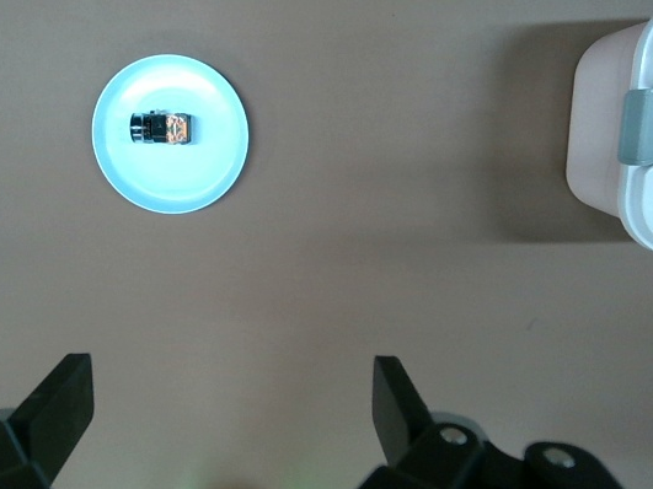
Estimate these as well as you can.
(1) I'd like to know the width of the light blue plate @ (165,178). A rough figure will do. Answer in a sentence.
Solution: The width of the light blue plate @ (165,178) is 183 millimeters.
(2) Checking: how far is the light blue plate @ (165,178) from my camera right now? A rough figure will do. Answer in a sentence.
Solution: The light blue plate @ (165,178) sits 580 millimeters from the camera.
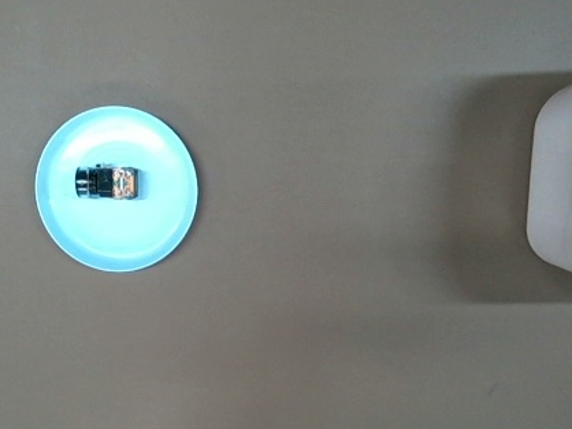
(3) Checking: how far is the light blue plate @ (111,235) from my camera right now? A rough figure will do. Answer in a sentence.
Solution: The light blue plate @ (111,235) sits 621 millimeters from the camera.
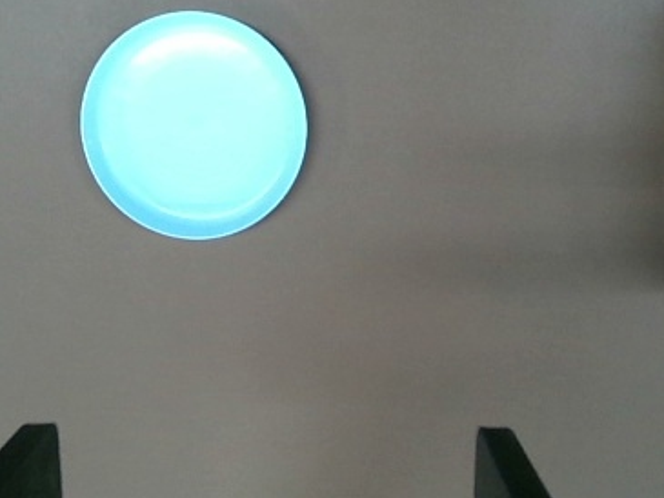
(4) Checking: how far is the blue plate @ (193,106) from my camera right now? A rough figure will do. Answer in a sentence.
Solution: The blue plate @ (193,106) sits 579 millimeters from the camera.
